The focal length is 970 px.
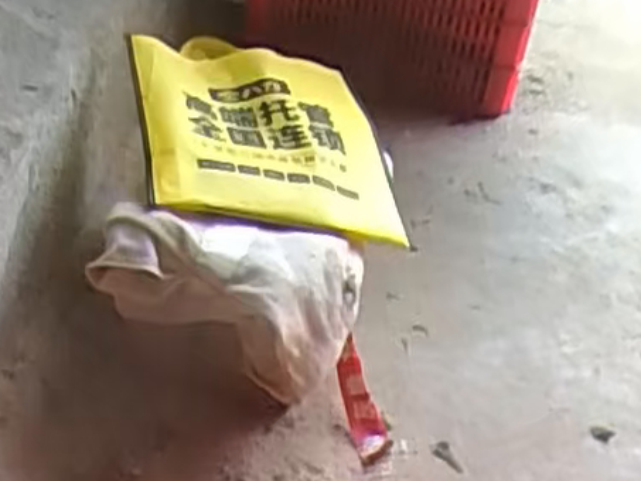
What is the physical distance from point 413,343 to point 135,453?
0.378 meters

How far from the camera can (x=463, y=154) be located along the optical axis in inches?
64.46

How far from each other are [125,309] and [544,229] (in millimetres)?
706

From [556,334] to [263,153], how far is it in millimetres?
453

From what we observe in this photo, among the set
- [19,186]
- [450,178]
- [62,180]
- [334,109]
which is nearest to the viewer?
[19,186]

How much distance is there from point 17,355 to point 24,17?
0.463m

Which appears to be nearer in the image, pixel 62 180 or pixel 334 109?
pixel 62 180

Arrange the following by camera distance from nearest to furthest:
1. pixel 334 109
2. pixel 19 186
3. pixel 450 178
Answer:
pixel 19 186 < pixel 334 109 < pixel 450 178

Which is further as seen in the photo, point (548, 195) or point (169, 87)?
point (548, 195)

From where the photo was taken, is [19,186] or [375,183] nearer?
[19,186]

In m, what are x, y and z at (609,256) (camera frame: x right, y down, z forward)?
(0.420, 0.024, 1.446)

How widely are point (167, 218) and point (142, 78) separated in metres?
0.253

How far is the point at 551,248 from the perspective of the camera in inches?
56.37

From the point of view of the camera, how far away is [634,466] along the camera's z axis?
1095 millimetres

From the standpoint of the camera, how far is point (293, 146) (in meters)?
1.156

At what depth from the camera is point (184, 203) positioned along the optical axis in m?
1.023

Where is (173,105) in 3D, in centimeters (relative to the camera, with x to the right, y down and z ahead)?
(-17.2, -15.8, 112.7)

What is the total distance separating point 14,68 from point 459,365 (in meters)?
0.638

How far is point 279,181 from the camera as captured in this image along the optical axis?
42.55 inches

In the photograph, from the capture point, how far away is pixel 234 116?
1159 millimetres

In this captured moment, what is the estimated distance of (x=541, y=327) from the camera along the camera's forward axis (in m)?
1.273

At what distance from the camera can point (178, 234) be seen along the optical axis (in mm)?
984

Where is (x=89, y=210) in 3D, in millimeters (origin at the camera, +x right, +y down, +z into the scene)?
(-306, -40, 1274)
